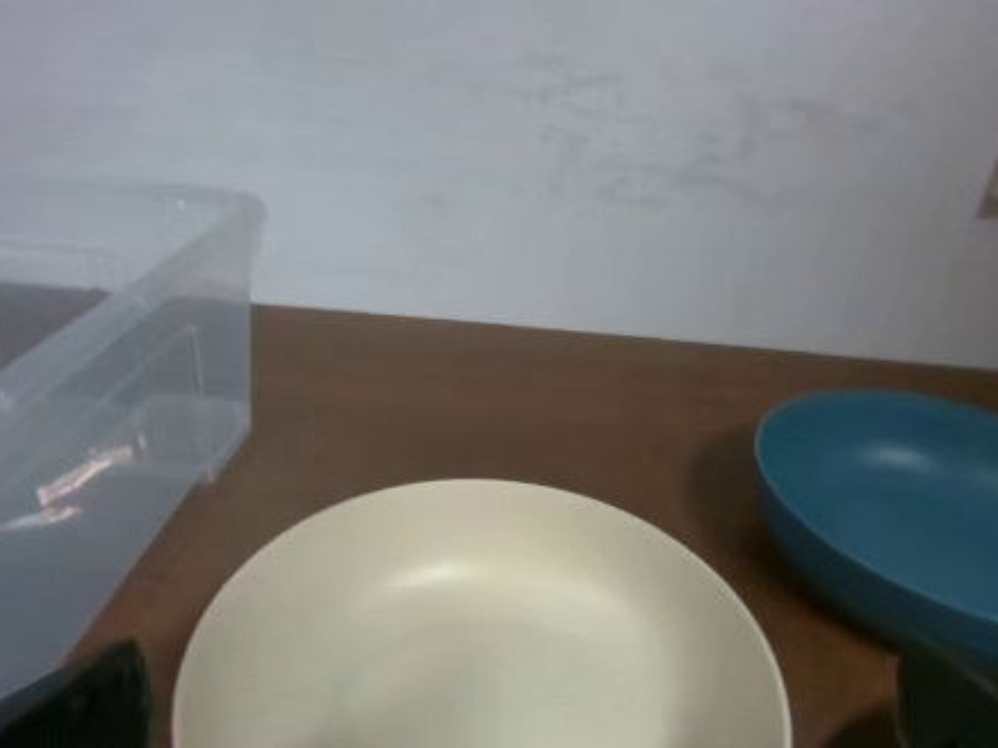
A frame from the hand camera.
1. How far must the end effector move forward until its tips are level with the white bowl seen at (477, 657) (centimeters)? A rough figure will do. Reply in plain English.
The approach depth from the fingertips to the white bowl seen at (477, 657) is about 17 cm.
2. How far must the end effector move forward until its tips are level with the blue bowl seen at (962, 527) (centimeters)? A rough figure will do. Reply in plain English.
The approach depth from the fingertips to the blue bowl seen at (962, 527) is about 28 cm.
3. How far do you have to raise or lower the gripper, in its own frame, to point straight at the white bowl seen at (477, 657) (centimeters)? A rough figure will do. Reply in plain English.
For the arm to point straight at the white bowl seen at (477, 657), its up/down shift in the end effector's frame is 15 cm down.
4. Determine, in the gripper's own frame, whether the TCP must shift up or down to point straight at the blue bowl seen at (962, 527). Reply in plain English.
In the tool frame, the vertical direction toward the blue bowl seen at (962, 527) is down.
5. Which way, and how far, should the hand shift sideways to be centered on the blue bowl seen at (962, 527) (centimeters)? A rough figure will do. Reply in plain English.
The left-right offset of the blue bowl seen at (962, 527) with respect to the end effector is 26 cm to the right.
